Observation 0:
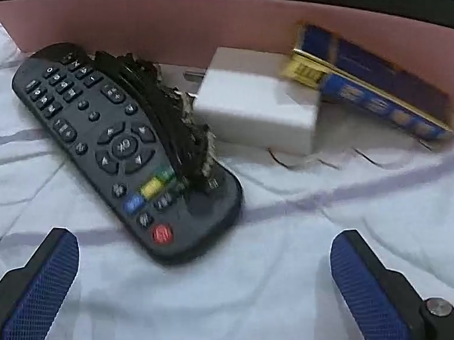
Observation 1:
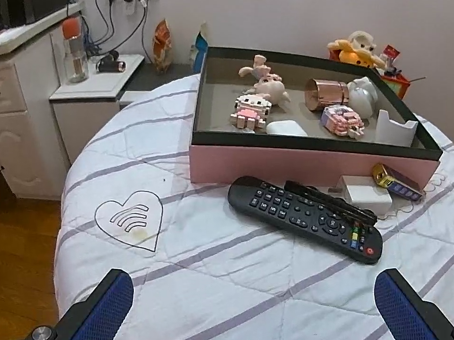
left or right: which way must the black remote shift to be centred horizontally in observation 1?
left
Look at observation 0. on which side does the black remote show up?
left
